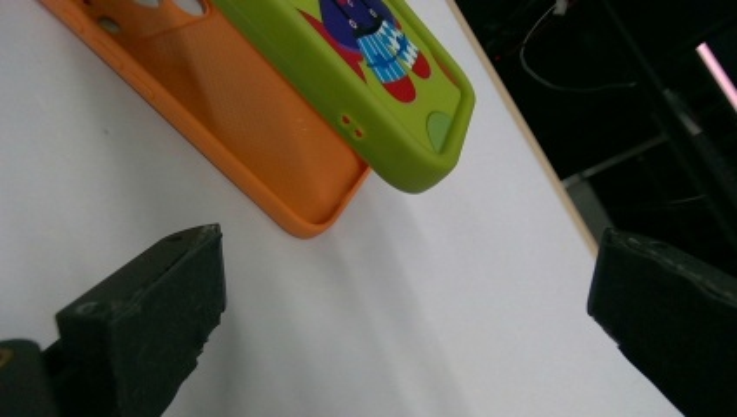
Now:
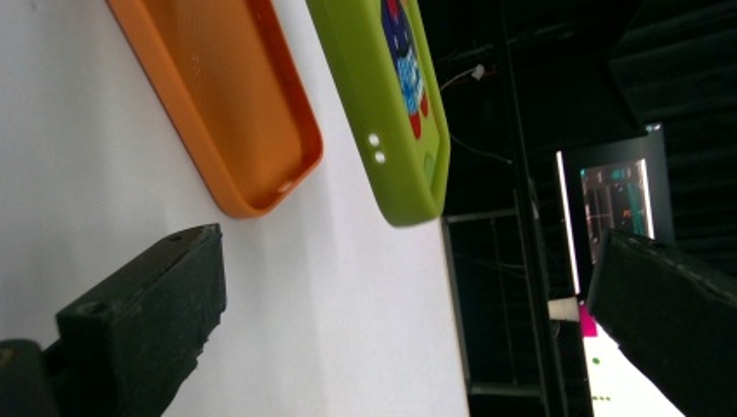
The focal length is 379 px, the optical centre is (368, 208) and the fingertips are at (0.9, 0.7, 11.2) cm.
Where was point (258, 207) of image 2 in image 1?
[321, 222]
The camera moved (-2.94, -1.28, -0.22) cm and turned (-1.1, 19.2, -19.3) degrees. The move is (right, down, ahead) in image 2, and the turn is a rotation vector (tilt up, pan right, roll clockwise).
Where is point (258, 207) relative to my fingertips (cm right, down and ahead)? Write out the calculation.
In image 1: (321, 222)
Lens distortion: small
Without the rotation = (321, 222) rotated by (1.1, -19.2, 19.3) degrees = (183, 175)
Parallax in x = 183 - 258 = -75 px
Pixels from centre = 183 - 368 = -185 px
Depth = (focal length × move right - pixels from centre × move ahead) / parallax = (379 × (-2.94) - (-185) × (-0.22)) / (-75) = (-1114.26 - 40.7) / (-75) = -1154.96 / (-75) = 15.4 cm
Right of the camera = (x - centre x) × depth / focal length = (258 - 368) × 15.4 / 379 = -4.5 cm
Down from the camera = (y - centre y) × depth / focal length = (207 - 208) × 15.4 / 379 = 0.0 cm
From the fingertips = (right, down, depth) - fingertips = (-4.5, 0.0, 15.4) - (0.9, 0.7, 11.2) = (-5.4, -0.7, 4.2) cm
Between the fingers? no
